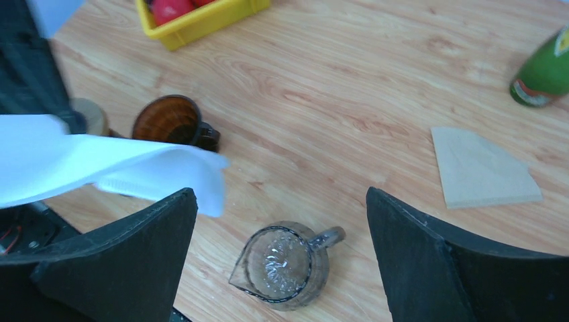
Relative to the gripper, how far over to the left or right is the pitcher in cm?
0.6 right
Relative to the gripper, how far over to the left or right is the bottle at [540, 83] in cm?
33.8 right
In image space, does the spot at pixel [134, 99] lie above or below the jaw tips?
above
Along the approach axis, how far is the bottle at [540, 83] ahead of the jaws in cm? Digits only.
22.9
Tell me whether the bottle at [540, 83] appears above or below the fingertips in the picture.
above
